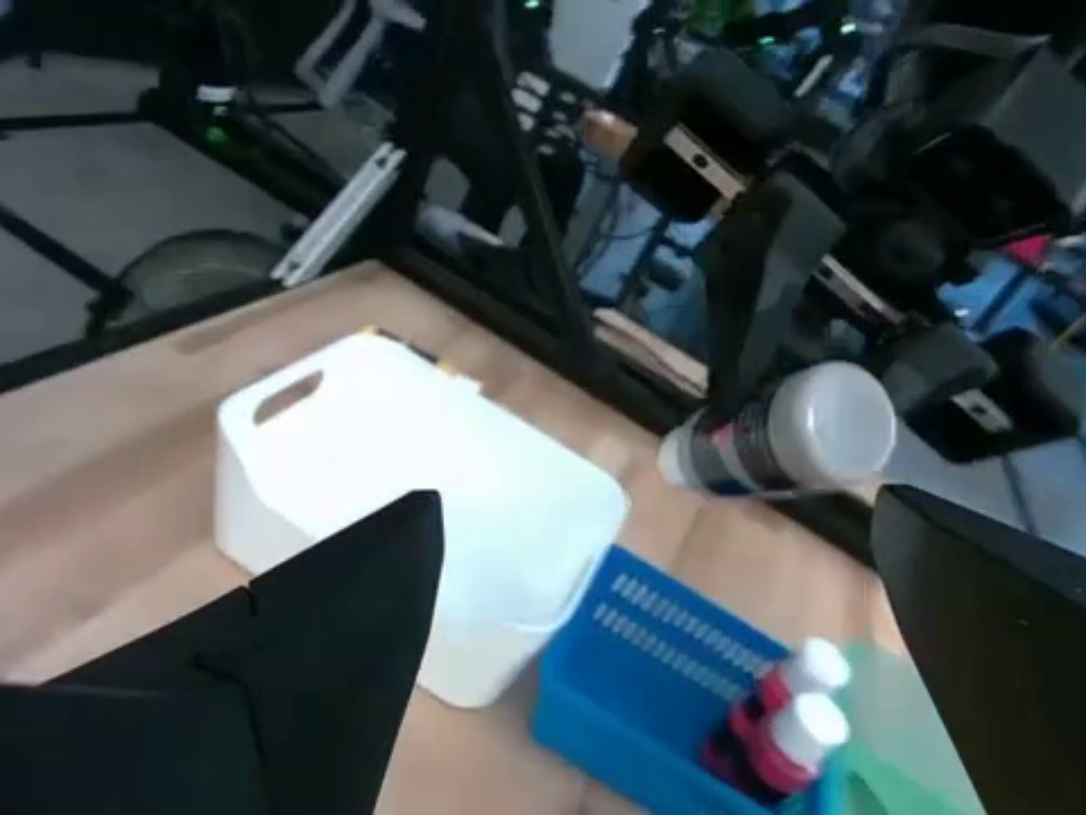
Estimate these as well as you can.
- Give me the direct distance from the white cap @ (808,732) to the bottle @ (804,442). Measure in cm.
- 19.0 cm
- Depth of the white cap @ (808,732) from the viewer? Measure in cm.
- 32.6 cm
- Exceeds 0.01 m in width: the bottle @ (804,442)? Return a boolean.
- true
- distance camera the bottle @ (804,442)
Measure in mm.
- 198 mm
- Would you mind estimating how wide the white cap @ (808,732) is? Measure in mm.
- 33 mm
